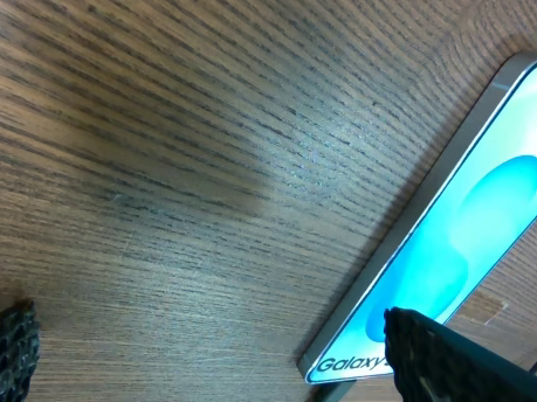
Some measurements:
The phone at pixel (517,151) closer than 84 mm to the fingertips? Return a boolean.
False
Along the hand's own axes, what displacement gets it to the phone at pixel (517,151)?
Right by 101 mm, up by 29 mm, forward by 49 mm
